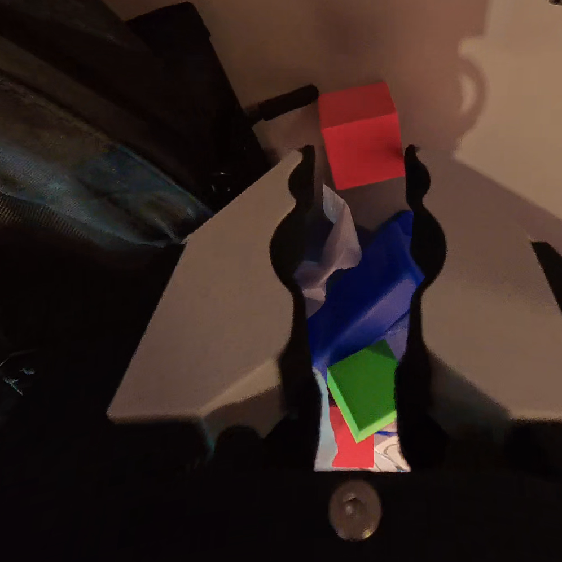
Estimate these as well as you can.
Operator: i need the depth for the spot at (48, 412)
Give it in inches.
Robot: 2.9
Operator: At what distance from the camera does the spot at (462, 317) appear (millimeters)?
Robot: 75
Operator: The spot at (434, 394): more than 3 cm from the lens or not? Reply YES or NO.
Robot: YES
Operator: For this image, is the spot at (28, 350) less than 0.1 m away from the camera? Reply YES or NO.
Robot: NO
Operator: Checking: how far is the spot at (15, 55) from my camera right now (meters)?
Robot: 0.089
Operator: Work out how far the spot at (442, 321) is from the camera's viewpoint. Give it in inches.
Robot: 3.0
